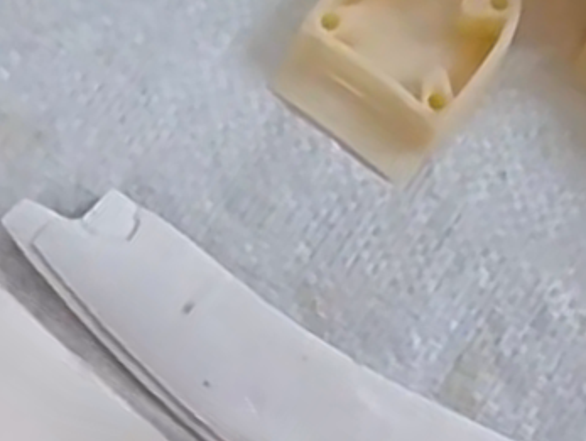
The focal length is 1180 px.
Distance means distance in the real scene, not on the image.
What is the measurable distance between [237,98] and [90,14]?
0.045m

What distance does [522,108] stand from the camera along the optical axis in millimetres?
317

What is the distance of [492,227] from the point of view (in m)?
0.307

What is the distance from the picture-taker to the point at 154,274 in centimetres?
28.8

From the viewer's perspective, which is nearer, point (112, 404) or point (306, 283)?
point (112, 404)

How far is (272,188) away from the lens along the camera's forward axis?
0.999ft

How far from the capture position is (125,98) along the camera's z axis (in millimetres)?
307

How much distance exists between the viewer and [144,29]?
0.313 metres

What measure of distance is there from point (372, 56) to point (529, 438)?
10.5 cm

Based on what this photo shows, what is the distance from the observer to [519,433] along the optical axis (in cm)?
29.5

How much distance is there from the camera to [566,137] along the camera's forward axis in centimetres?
31.7

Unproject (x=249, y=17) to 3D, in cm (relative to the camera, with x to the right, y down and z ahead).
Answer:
(-1.2, -5.5, 31.7)

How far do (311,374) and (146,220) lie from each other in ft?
0.183

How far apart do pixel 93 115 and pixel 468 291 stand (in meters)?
0.107

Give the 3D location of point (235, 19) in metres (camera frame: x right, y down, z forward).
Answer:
(-0.016, -0.054, 0.317)

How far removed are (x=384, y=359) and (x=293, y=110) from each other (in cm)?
6.9

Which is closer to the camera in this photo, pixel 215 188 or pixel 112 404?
pixel 112 404

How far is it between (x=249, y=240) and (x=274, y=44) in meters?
0.055

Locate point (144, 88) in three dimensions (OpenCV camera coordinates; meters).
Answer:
(-0.039, -0.035, 0.309)

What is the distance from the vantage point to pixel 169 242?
0.290 meters
